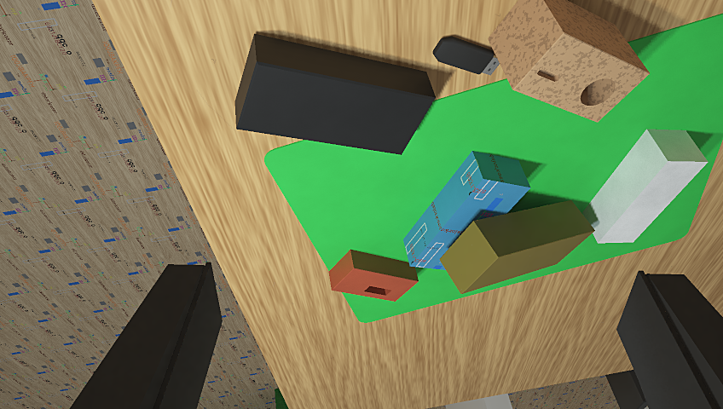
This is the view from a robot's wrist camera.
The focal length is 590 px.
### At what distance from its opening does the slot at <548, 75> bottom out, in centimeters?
0.5

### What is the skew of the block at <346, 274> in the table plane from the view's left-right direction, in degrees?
33

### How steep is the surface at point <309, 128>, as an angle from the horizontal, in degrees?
0

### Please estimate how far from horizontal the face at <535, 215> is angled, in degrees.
90

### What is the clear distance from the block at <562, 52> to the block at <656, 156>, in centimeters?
11.6

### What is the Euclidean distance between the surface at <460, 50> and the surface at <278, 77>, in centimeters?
12.5

